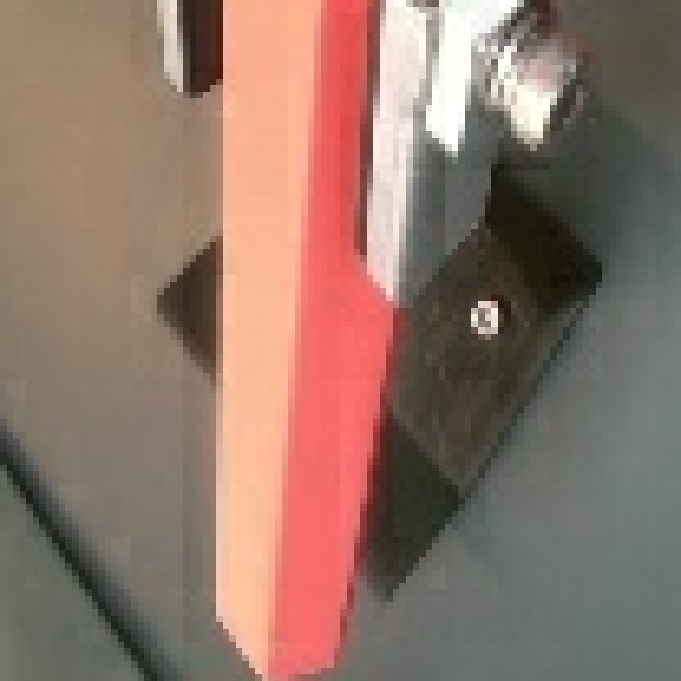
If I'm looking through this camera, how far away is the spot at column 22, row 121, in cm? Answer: 45 centimetres
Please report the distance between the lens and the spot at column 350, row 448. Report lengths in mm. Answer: 174 millimetres
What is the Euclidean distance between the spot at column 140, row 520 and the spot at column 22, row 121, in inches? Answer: 6 inches
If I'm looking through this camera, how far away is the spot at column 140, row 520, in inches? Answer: 17 inches
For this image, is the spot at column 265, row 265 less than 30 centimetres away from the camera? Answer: Yes
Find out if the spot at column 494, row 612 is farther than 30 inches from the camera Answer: No
